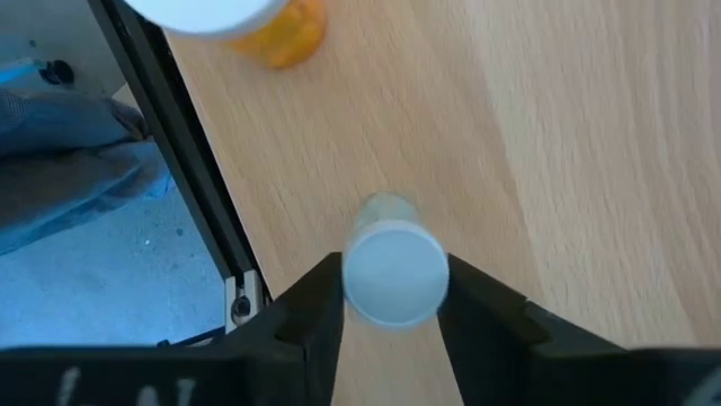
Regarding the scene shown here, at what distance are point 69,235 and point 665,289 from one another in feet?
4.34

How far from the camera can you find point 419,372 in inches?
6.50

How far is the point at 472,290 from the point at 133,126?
0.80 meters

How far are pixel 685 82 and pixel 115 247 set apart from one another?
1.26 m

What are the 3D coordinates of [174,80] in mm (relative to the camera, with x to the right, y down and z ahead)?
(-86, -56, 168)

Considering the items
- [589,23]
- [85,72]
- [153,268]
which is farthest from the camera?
[153,268]

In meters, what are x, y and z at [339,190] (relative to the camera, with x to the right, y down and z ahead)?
(-0.009, -0.005, 0.148)

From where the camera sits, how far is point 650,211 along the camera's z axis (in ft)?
0.48

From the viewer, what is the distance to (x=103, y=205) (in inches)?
24.46

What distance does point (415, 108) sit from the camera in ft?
0.46

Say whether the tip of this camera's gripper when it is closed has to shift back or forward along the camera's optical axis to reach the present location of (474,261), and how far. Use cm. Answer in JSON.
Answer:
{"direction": "forward", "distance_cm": 4.3}

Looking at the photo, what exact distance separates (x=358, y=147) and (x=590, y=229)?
100 mm

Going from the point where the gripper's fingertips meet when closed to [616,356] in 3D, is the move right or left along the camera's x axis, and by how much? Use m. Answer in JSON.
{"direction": "right", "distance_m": 0.019}

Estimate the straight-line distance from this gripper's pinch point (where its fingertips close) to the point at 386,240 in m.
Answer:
0.03

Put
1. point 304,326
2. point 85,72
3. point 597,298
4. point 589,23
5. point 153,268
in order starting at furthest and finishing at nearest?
point 153,268 → point 85,72 → point 597,298 → point 589,23 → point 304,326

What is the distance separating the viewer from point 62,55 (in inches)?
37.07

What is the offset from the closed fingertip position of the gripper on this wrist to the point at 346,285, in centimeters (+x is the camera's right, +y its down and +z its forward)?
(-1.4, 0.1, -2.2)

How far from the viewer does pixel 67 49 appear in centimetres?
93.8

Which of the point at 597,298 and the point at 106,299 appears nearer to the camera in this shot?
the point at 597,298

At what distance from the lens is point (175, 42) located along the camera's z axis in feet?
0.44

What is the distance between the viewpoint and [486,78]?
137 millimetres

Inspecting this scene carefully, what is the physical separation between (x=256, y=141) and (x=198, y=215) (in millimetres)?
64

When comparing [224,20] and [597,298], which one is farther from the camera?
[597,298]

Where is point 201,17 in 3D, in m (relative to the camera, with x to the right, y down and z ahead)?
(-0.033, -0.037, 0.074)

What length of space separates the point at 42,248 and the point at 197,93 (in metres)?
1.28

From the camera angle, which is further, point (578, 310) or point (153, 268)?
point (153, 268)

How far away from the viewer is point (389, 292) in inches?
3.45
